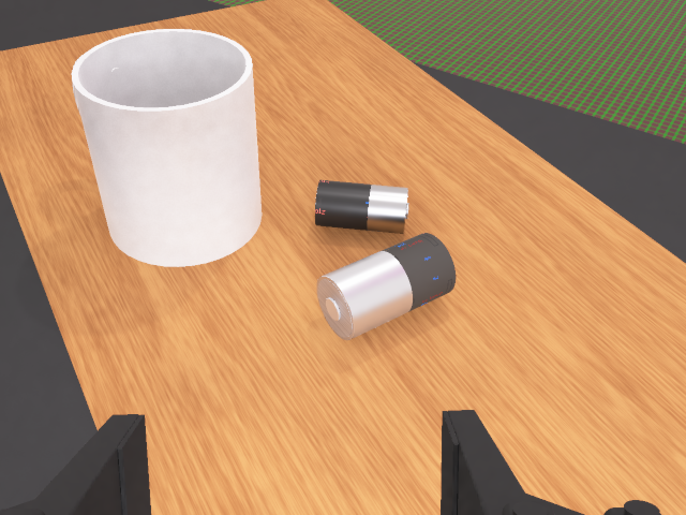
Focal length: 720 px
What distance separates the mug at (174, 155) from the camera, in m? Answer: 0.338 m
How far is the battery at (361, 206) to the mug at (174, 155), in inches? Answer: 4.2 in
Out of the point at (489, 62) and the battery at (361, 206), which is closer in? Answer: The battery at (361, 206)
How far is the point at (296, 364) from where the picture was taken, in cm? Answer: 33.6 cm
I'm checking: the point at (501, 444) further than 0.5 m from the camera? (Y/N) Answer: N
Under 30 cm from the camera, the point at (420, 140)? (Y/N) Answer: N
